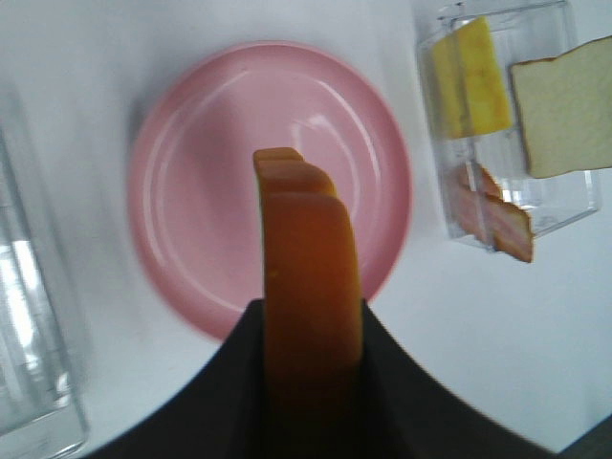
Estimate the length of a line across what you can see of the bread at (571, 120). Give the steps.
Actual size ~ 9.7 cm
Endpoints: (561, 55), (579, 169)
Size in pixels = sqrt((579 - 561)**2 + (169 - 55)**2) = 115 px
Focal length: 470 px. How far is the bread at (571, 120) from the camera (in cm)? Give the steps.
Distance = focal length * actual size / size in pixels = 470 * 9.7 / 115 = 39.6 cm
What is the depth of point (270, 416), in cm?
8.4
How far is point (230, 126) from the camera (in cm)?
33.1
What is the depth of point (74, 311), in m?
0.30
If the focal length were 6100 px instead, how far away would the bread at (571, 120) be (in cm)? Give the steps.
Distance = focal length * actual size / size in pixels = 6100 * 9.7 / 115 = 514.5 cm
